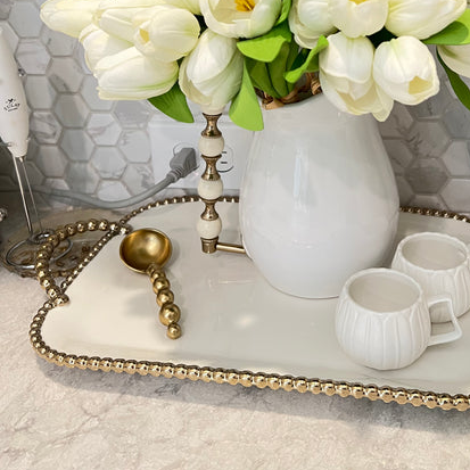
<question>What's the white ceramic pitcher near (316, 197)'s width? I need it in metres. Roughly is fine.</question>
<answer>Maybe 0.13 m.</answer>
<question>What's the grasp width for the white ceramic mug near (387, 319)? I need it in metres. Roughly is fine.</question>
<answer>0.10 m or so.</answer>
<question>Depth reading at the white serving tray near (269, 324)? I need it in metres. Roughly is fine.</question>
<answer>I'd say 0.83 m.</answer>
